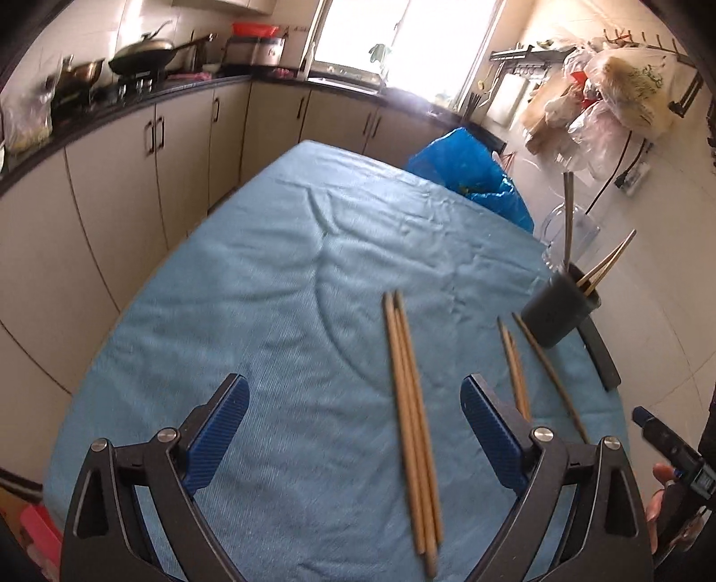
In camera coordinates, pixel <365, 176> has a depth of 0.469 meters.
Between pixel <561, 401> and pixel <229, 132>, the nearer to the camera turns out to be pixel <561, 401>.
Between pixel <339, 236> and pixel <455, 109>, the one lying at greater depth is pixel <455, 109>.
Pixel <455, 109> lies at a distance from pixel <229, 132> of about 1.492 meters.
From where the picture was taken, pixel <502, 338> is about 0.294 meters away.
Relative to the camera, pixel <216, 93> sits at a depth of 0.856 meters.
